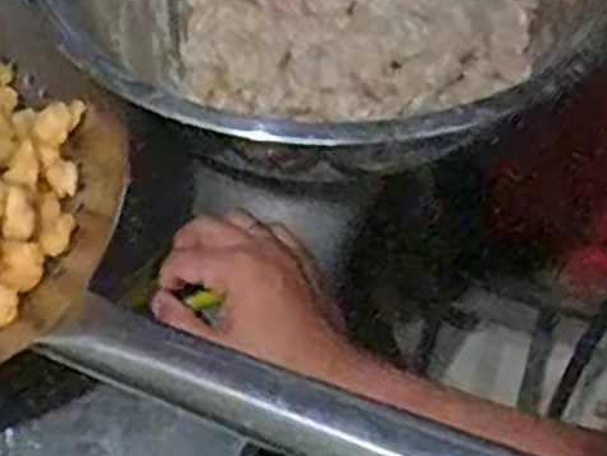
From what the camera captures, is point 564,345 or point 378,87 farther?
point 564,345

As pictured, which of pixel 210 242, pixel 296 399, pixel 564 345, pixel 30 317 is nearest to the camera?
pixel 296 399

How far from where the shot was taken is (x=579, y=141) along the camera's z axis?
1.692ft

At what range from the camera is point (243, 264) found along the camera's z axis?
501mm

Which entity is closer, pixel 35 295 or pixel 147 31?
pixel 35 295

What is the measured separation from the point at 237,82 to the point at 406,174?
123mm

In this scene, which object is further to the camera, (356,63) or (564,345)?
(564,345)

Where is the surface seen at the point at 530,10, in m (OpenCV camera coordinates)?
(0.136, -0.132, 0.618)

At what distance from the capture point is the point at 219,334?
514 millimetres

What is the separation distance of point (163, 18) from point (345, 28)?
141 millimetres

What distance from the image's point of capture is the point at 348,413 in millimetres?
347

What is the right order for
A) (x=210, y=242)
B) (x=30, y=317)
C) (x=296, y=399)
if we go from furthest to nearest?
1. (x=210, y=242)
2. (x=30, y=317)
3. (x=296, y=399)

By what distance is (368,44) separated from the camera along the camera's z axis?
0.57m

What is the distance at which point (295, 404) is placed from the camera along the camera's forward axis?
35.5 cm

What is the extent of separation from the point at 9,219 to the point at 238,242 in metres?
0.12

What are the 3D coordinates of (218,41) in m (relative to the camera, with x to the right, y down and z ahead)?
(-0.055, -0.120, 0.625)

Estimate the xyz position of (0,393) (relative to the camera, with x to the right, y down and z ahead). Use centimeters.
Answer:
(-16.7, 9.2, 51.5)

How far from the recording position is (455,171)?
56.5cm

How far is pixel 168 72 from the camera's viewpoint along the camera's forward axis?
0.64 meters

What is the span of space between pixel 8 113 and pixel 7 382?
5.91 inches

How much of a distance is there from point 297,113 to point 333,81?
29mm

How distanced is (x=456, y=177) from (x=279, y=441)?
0.869 ft

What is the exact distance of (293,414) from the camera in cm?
35.2
